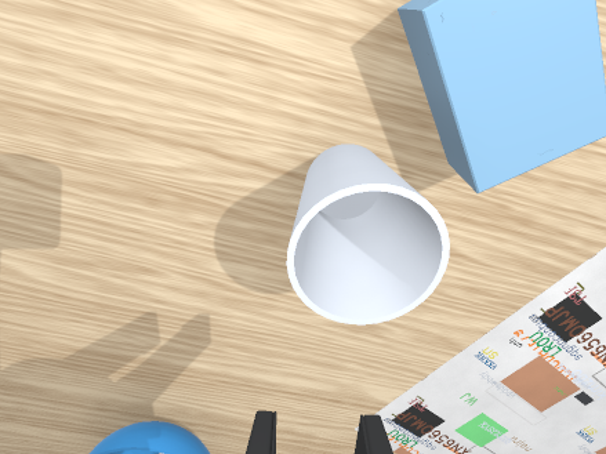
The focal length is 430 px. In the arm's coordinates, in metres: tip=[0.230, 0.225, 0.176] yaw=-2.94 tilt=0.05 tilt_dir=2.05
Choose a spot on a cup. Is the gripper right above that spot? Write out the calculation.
Cup: at (363, 240)
Going straight down, the gripper lands at: (304, 222)
Gap right in the picture ≈ 0.032 m
Gap up in the picture ≈ 0.004 m
Picture right, in the arm's axes = (cos(yaw), sin(yaw)) = (cos(-2.94), sin(-2.94)) = (-0.980, -0.200)
Picture up, in the arm's axes = (-sin(yaw), cos(yaw)) = (0.200, -0.980)
Move = gap right * picture right + gap up * picture up = 0.032 * (-0.980, -0.200) + 0.004 * (0.200, -0.980) = (-0.031, -0.010) m
New position = tip + move = (0.230, 0.225) + (-0.031, -0.010) = (0.199, 0.215) m
Distance to move = sqrt((-0.031)^2 + (-0.010)^2) = 0.033 m
Lined up (within 0.02 m)? 0.033 >= 0.02, so no
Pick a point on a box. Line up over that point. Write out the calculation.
Box: at (511, 64)
Going straight down, the gripper lands at: (304, 222)
Gap right in the picture ≈ 0.078 m
Gap up in the picture ≈ 0.094 m
Picture right, in the arm's axes = (cos(yaw), sin(yaw)) = (cos(-2.94), sin(-2.94)) = (-0.980, -0.200)
Picture up, in the arm's axes = (-sin(yaw), cos(yaw)) = (0.200, -0.980)
Move = gap right * picture right + gap up * picture up = 0.078 * (-0.980, -0.200) + 0.094 * (0.200, -0.980) = (-0.058, -0.108) m
New position = tip + move = (0.230, 0.225) + (-0.058, -0.108) = (0.172, 0.117) m
Distance to move = sqrt((-0.058)^2 + (-0.108)^2) = 0.123 m
Lined up to begin with (within 0.02 m)? 0.123 >= 0.02, so no
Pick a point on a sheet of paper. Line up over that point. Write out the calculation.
Sheet of paper: at (587, 360)
Going straight down, the gripper lands at: (304, 222)
Gap right in the picture ≈ 0.220 m
Gap up in the picture ≈ -0.107 m
Picture right, in the arm's axes = (cos(yaw), sin(yaw)) = (cos(-2.94), sin(-2.94)) = (-0.980, -0.200)
Picture up, in the arm's axes = (-sin(yaw), cos(yaw)) = (0.200, -0.980)
Move = gap right * picture right + gap up * picture up = 0.220 * (-0.980, -0.200) + (-0.107) * (0.200, -0.980) = (-0.237, 0.061) m
New position = tip + move = (0.230, 0.225) + (-0.237, 0.061) = (-0.007, 0.286) m
Distance to move = sqrt((-0.237)^2 + 0.061^2) = 0.245 m
Lined up to begin with (within 0.02 m)? 0.245 >= 0.02, so no
